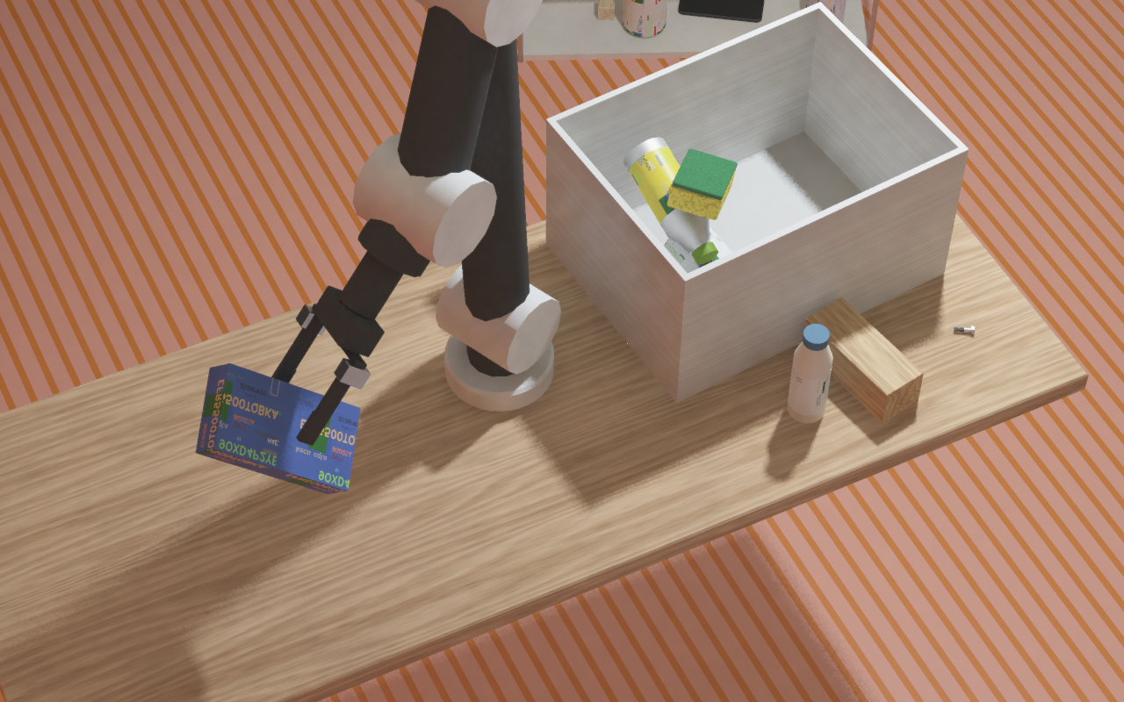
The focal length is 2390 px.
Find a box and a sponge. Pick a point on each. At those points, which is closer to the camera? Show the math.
Box: pixel (270, 427), depth ≈ 249.5 cm
Sponge: pixel (702, 184), depth ≈ 282.1 cm
Compare the depths: 249.5 < 282.1
Answer: box
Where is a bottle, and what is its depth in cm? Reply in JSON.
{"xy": [810, 376], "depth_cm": 276.8}
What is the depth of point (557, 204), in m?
2.928
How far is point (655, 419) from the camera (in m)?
2.839
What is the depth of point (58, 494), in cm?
276.2
